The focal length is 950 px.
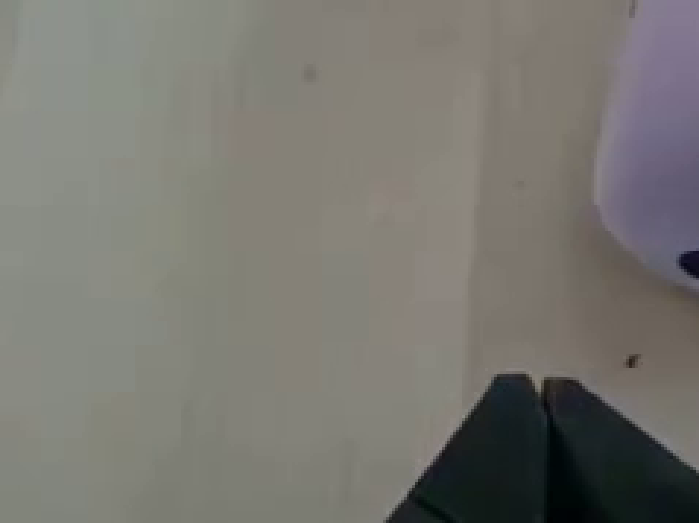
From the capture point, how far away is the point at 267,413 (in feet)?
0.544

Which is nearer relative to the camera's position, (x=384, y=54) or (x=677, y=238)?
(x=677, y=238)

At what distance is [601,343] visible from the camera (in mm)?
162

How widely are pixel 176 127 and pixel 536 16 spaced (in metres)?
0.073

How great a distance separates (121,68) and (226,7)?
2.4 centimetres

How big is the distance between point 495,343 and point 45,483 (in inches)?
3.15

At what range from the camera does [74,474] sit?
0.547ft

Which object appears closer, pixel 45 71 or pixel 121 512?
pixel 121 512

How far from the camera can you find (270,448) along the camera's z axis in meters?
0.164

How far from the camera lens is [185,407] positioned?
0.551ft

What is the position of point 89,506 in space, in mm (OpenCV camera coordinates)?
(-43, 41, 165)

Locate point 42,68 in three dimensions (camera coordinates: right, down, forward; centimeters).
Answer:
(-5.9, -3.8, 19.2)

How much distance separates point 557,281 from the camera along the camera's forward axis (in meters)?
0.167

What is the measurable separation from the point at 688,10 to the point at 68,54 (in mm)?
129

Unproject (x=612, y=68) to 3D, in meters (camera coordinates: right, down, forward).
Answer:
(0.051, -0.037, 0.178)

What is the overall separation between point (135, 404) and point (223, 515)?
0.025 m

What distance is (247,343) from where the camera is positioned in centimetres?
17.0

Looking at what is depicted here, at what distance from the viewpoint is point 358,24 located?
18.7 cm

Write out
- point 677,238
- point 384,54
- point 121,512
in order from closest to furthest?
point 677,238 → point 121,512 → point 384,54

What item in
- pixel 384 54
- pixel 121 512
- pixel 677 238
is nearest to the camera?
pixel 677 238

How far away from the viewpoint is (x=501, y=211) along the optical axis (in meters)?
0.172

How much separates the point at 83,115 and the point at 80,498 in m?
0.072

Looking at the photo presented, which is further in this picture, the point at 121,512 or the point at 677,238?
the point at 121,512
